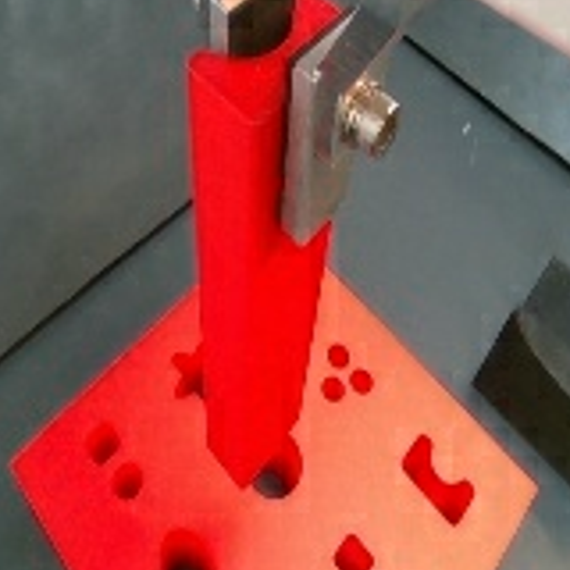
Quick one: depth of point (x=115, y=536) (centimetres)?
30.6
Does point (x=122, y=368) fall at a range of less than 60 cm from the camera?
yep
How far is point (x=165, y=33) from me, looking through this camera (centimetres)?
45.7
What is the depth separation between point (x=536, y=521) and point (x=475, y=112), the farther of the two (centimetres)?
20.1
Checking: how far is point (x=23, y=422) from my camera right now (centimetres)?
38.0
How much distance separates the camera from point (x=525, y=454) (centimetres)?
42.0
